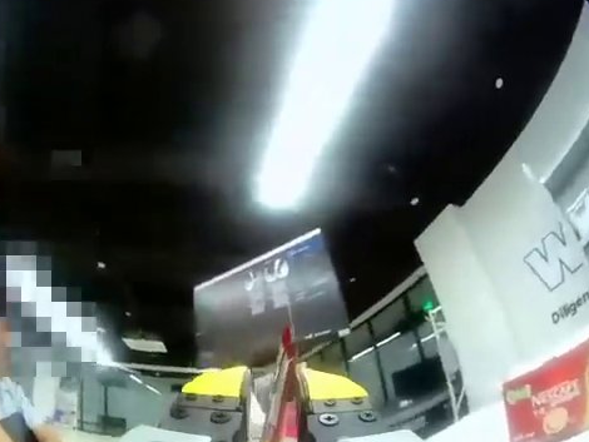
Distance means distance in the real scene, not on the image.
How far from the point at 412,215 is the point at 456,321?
1.228m

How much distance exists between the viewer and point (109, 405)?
3.462m

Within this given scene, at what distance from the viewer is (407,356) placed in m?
3.340

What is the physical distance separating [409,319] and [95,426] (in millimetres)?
6409

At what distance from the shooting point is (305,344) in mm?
673

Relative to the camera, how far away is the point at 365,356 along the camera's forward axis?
4.212 metres

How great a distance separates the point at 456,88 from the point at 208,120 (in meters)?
1.989

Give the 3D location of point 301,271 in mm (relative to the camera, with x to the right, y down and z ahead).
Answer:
(21, 151, 788)

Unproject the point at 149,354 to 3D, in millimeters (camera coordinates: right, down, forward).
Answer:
(-2980, 2748, 4381)

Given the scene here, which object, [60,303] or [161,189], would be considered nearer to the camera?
[161,189]

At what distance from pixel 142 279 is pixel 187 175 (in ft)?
5.448

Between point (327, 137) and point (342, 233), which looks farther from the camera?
point (342, 233)

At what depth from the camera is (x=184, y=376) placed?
4679 mm

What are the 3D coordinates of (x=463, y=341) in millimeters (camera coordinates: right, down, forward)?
(1723, 1142, 2061)

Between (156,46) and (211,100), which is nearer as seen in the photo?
(156,46)

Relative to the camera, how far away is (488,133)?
1.967m

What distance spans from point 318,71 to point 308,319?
1370 mm

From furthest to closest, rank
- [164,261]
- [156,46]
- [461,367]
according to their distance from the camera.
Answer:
[164,261] → [461,367] → [156,46]

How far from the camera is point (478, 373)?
69.83 inches

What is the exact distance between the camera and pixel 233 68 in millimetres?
1519

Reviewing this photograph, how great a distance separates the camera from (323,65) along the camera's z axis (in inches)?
54.12

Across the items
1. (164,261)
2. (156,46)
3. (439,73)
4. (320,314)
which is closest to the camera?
(320,314)

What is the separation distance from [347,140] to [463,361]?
2.372 meters
